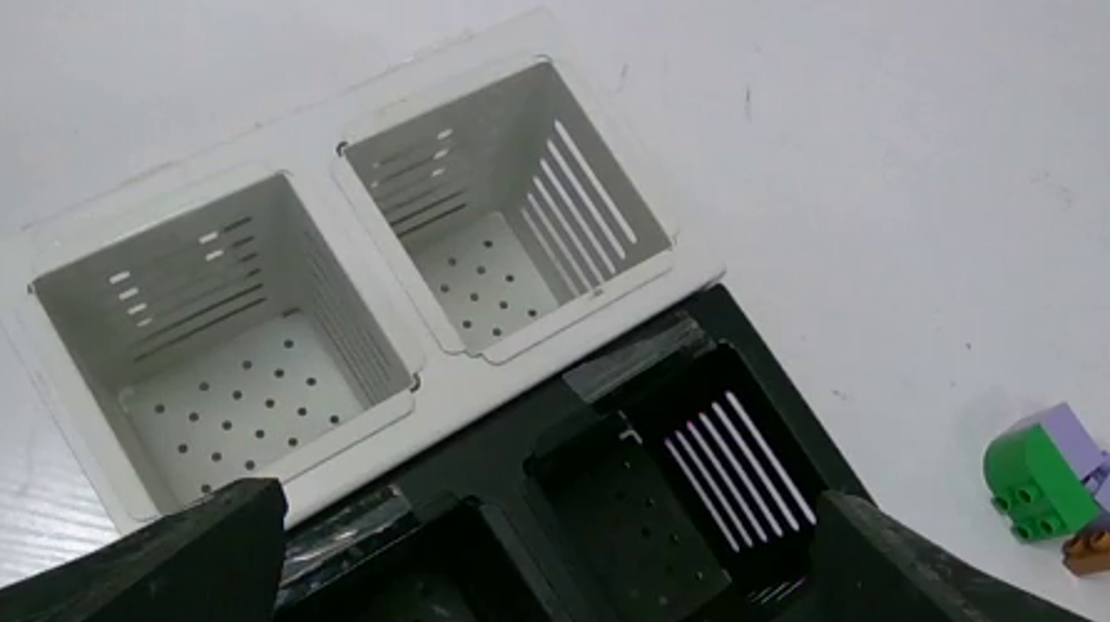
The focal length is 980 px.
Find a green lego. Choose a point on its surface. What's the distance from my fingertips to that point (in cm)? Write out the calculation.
Where the fingertips would meet: pixel (542, 509), depth ≈ 14.9 cm
Green lego: pixel (1039, 491), depth ≈ 42.9 cm
Ahead = object depth - fingertip depth = 42.9 - 14.9 = 28.0 cm
Right of the fingertips ≈ 20.7 cm
Down from the fingertips ≈ 2.4 cm
Total distance = √(ahead² + right² + down²) = √(28.0² + 20.7² + 2.4²) = 34.9 cm
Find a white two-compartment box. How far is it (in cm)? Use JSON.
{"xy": [508, 197], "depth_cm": 39.0}
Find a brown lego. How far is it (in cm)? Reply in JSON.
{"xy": [1093, 551], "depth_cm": 43.5}
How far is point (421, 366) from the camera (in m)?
0.272
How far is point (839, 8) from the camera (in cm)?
51.2
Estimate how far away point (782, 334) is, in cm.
45.1
